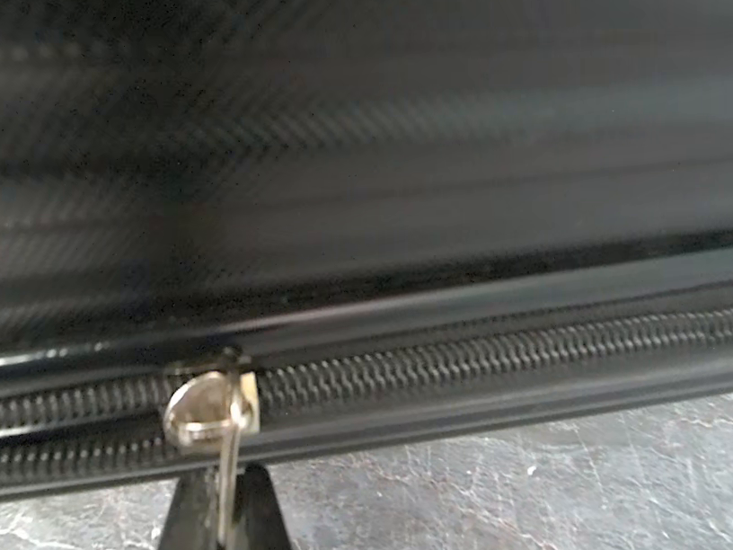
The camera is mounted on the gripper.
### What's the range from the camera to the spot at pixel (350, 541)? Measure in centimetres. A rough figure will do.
I'd estimate 19 cm.

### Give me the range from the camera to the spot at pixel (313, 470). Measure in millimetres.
Around 198 mm.

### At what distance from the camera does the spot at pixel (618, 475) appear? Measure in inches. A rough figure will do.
The camera is 9 in from the spot at pixel (618, 475).

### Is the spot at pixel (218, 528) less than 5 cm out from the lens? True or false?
false

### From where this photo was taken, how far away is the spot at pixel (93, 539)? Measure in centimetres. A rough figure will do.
The camera is 17 cm from the spot at pixel (93, 539).

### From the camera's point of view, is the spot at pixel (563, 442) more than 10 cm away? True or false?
true

